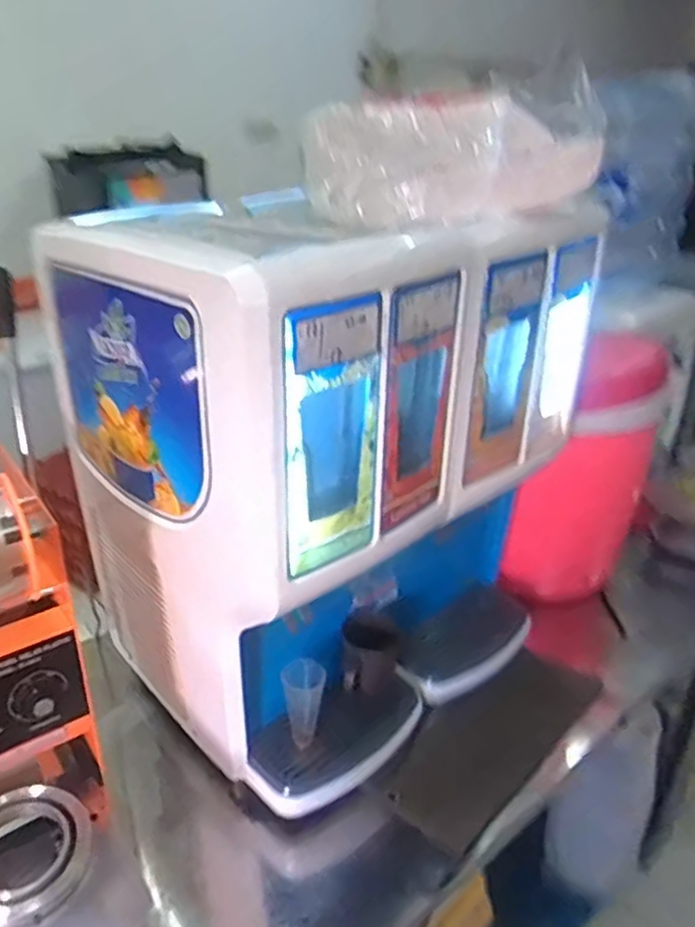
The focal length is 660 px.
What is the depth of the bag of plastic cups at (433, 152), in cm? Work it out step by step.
Edges: (305, 181), (604, 122)
Real size ≈ 32.4 cm
Size in the image = √((604 − 305)² + (181 − 122)²) = 305 px
Distance from the camera = focal length × real size / size in the image = 660 × 32.4 / 305 = 70.1 cm
